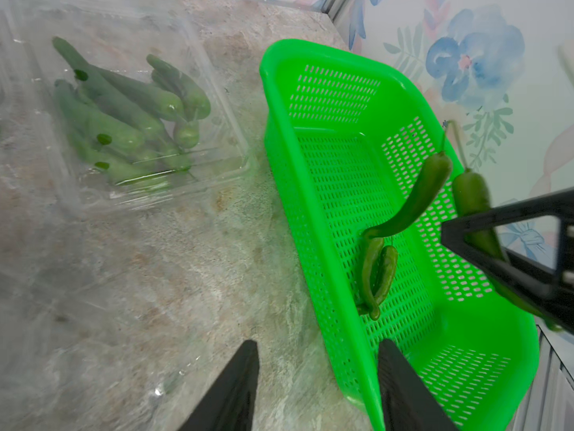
Prompt: Fingertips: closer than 0.3 metres to the container at <116, 32>?
Options: No | Yes
Response: No

Prompt: Need the left-right offset of the green basket at <355, 130> wrt the fingertips.
Options: left: 0.058 metres | right: 0.058 metres
Response: right: 0.058 metres

Prompt: remaining TCP advance to the green basket at <355, 130>?
Options: 0.359 metres | 0.243 metres
Response: 0.359 metres

